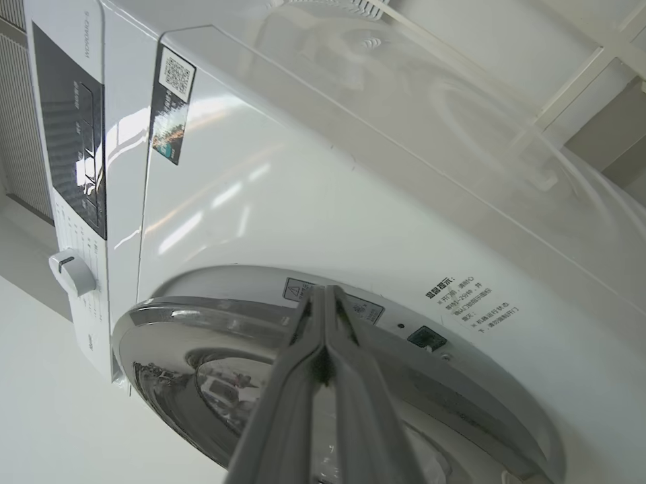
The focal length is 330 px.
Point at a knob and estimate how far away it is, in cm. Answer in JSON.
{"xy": [71, 273], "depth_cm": 32.7}
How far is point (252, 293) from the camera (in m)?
0.214
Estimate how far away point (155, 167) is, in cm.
21.7
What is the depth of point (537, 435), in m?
0.194
